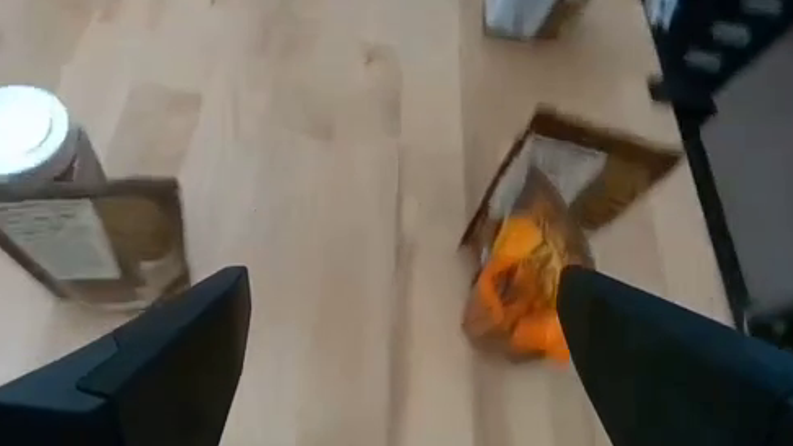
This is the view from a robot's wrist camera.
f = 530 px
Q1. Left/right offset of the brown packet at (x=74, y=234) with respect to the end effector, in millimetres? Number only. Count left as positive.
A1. 125

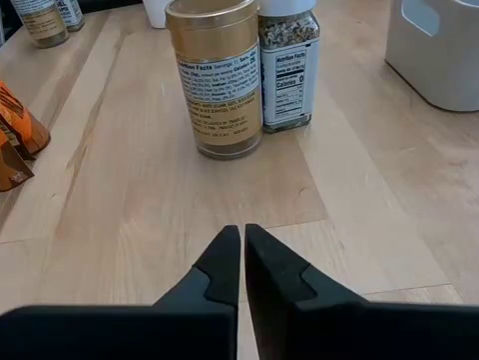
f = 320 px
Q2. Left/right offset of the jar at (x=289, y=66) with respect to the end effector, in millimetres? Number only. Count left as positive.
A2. -48

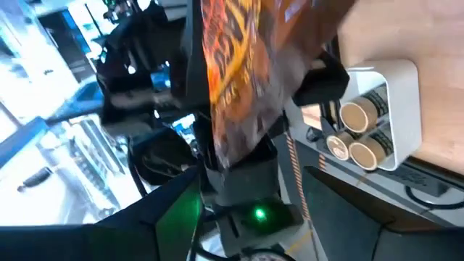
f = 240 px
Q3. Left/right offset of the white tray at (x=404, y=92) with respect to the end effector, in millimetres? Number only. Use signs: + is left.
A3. -262

